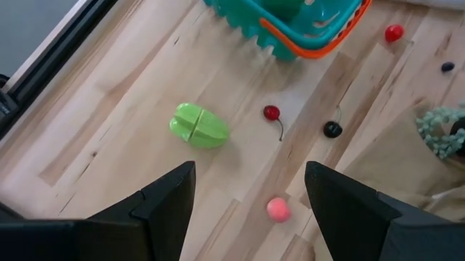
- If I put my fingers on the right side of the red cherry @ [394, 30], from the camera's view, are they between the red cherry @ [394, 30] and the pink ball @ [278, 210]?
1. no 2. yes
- 1
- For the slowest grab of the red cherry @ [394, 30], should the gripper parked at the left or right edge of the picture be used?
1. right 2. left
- 2
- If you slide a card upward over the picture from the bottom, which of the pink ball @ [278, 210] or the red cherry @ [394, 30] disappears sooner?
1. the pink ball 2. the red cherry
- 1
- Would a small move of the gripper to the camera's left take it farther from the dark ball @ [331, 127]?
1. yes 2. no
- 1
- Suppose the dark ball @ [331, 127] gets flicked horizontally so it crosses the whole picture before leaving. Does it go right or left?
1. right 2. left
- 2
